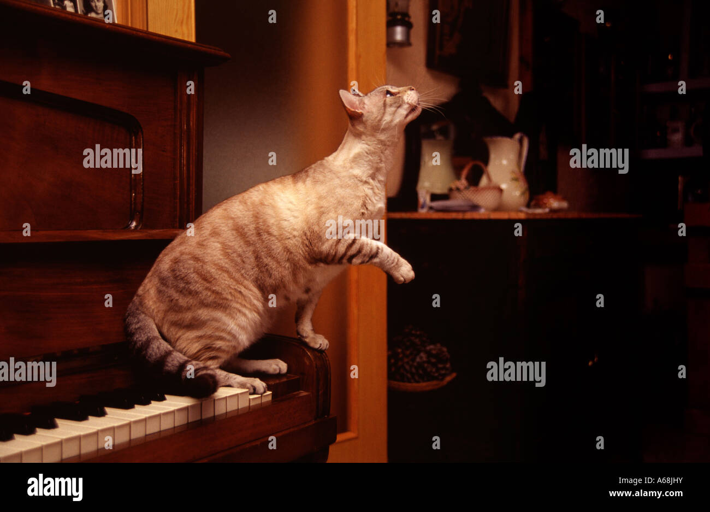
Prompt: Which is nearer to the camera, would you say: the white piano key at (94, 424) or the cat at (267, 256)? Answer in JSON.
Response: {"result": "white piano key"}

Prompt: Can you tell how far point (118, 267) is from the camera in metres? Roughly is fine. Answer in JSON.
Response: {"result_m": 1.3}

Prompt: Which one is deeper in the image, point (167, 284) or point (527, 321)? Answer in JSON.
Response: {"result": "point (527, 321)"}

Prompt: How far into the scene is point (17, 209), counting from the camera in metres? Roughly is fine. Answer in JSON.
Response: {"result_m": 1.2}

